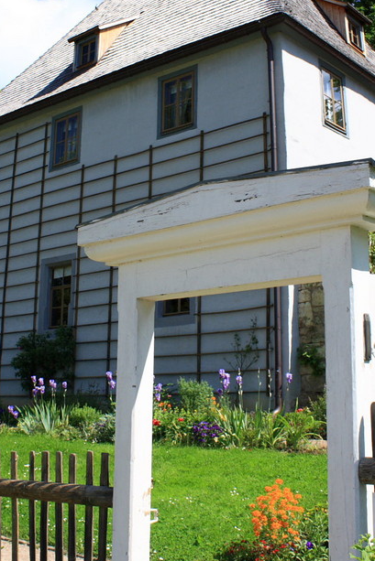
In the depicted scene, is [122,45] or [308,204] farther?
[122,45]

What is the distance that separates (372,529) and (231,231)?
124 centimetres

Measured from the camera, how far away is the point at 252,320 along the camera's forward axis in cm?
1265

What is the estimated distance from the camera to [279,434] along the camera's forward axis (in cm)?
996

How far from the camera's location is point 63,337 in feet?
51.9

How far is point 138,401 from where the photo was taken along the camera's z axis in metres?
3.52

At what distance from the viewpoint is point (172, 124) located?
48.8 ft

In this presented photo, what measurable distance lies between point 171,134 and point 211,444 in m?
6.79

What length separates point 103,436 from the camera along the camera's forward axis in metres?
11.2

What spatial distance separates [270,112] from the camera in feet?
43.1

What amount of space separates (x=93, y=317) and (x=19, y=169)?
483cm

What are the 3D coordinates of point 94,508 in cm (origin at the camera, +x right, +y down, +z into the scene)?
(-82, 201, 686)

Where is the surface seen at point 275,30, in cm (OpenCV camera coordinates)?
(160, -453, 1332)

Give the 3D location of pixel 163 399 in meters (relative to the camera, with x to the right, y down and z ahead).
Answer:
(-0.40, 2.00, 12.95)

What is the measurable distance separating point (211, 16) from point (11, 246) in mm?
7202

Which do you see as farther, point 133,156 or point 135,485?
point 133,156

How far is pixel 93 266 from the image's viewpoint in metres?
15.8

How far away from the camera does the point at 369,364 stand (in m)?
2.79

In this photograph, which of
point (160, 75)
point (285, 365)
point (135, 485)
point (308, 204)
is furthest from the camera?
point (160, 75)

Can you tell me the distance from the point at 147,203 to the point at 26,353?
1317 centimetres

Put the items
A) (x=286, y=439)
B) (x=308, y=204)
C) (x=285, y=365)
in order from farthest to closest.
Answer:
(x=285, y=365) > (x=286, y=439) > (x=308, y=204)

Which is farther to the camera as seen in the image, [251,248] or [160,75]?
[160,75]

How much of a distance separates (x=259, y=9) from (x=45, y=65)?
332 inches
